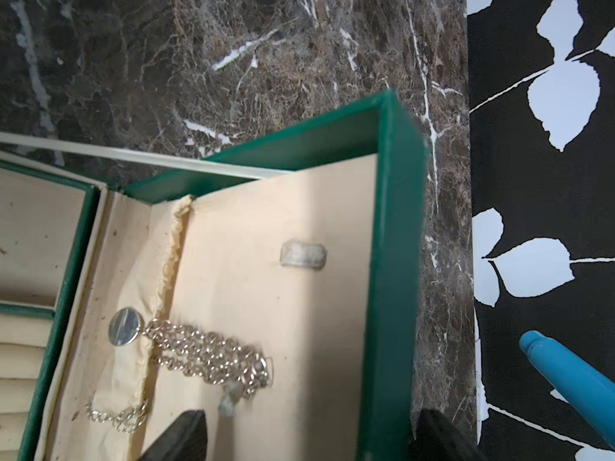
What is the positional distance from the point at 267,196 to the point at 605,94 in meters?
0.434

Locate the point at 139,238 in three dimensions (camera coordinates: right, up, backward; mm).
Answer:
(-98, -5, -175)

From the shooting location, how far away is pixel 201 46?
0.273 metres

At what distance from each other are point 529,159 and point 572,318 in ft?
0.629

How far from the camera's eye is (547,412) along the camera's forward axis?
349mm

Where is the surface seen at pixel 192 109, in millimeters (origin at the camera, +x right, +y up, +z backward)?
(-98, 95, -262)

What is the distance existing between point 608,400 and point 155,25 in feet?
1.398

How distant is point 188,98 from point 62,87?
8.5cm

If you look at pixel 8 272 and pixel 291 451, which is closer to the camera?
pixel 291 451

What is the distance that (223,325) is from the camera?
0.384ft

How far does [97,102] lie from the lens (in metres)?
0.228

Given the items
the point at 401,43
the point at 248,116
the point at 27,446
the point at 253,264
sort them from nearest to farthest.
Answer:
the point at 253,264 < the point at 27,446 < the point at 248,116 < the point at 401,43

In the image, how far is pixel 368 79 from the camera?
37.0cm

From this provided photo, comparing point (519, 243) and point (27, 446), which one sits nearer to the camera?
point (27, 446)

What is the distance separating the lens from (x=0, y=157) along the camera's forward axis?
0.509ft

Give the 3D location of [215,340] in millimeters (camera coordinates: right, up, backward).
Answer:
(-37, -41, -116)

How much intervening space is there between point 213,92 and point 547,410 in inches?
19.58

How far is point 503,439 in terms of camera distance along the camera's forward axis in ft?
1.254

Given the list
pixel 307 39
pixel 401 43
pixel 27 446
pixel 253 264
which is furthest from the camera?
pixel 401 43

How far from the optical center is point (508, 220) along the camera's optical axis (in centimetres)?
41.2

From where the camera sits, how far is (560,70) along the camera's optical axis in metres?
0.383

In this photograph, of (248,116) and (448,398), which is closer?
(248,116)

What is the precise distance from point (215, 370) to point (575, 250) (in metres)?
0.419
